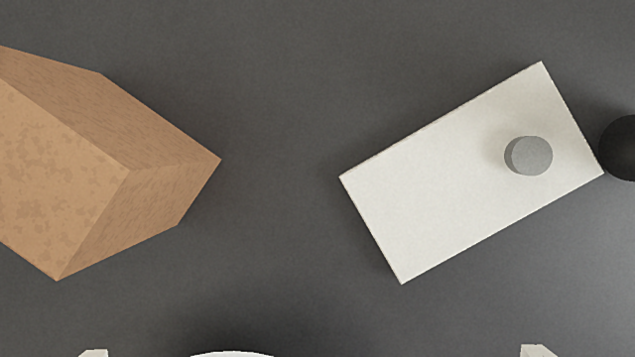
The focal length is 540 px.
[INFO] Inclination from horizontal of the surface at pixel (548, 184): 0 deg
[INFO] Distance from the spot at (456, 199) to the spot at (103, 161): 10.5cm
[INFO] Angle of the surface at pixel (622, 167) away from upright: 0 deg
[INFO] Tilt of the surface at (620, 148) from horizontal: 90 deg
